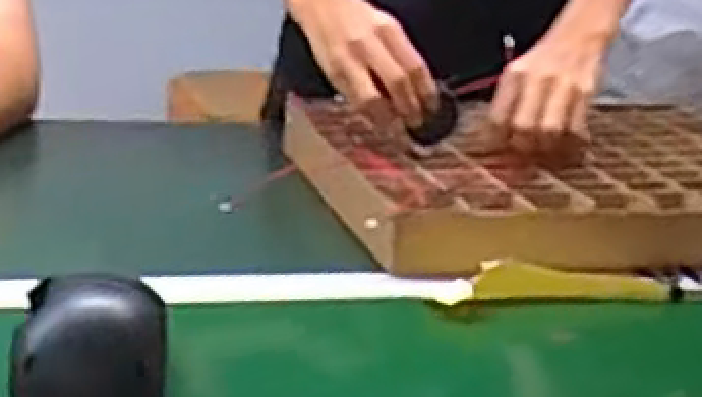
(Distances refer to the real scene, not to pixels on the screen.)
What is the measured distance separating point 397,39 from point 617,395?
0.50 metres

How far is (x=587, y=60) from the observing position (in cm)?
101.0

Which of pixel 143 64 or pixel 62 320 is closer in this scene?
pixel 62 320

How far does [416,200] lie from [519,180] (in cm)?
13.5

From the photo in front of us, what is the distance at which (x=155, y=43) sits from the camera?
2375 mm

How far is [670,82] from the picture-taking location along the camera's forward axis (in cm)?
190.3

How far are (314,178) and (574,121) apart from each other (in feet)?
0.75

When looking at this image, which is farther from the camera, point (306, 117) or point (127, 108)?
point (127, 108)

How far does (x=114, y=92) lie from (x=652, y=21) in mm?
1094

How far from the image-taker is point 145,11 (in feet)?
7.69

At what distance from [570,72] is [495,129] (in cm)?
8.1

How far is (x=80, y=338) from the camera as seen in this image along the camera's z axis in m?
0.65

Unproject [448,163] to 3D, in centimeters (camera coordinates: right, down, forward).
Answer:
(8.2, -2.9, 99.3)

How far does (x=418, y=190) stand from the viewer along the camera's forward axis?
2.946 feet

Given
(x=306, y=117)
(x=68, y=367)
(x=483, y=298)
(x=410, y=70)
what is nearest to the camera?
(x=68, y=367)

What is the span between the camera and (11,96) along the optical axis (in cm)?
107.8

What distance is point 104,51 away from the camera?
94.35 inches

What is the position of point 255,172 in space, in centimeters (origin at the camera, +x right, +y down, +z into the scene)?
(-10.0, -2.8, 120.7)

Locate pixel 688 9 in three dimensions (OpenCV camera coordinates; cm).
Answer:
(63.7, -35.7, 224.7)

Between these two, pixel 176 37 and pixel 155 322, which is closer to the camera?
pixel 155 322

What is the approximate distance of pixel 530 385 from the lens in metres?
1.25

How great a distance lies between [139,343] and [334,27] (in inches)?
15.33

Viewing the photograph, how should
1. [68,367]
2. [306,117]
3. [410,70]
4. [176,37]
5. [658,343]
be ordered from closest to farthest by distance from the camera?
[68,367] → [410,70] → [306,117] → [658,343] → [176,37]
